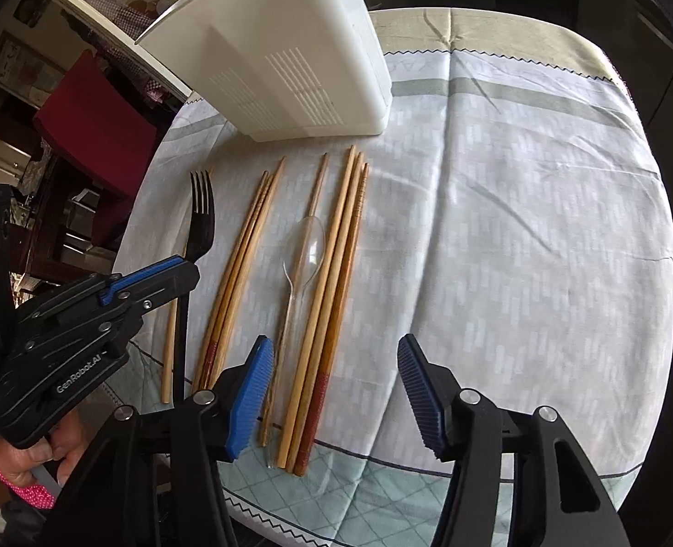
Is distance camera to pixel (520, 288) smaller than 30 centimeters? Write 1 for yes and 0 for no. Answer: 1
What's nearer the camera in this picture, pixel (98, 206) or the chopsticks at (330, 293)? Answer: the chopsticks at (330, 293)
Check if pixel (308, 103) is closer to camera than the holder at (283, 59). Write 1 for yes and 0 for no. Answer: 0
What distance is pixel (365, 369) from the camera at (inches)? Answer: roughly 6.6 inches
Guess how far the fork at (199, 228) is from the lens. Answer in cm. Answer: roughly 15.5 centimeters
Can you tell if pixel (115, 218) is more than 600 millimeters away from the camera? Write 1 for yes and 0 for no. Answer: 1
